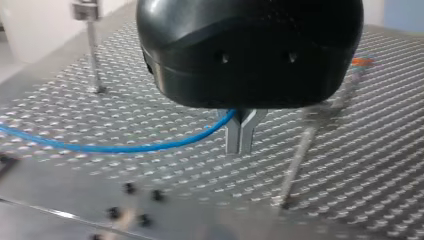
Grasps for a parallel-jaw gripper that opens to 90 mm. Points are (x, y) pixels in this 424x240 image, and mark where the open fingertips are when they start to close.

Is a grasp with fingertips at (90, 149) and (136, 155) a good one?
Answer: No

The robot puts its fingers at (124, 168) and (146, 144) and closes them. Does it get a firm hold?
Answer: Yes

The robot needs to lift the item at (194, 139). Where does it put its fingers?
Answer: [[110, 169], [116, 137]]

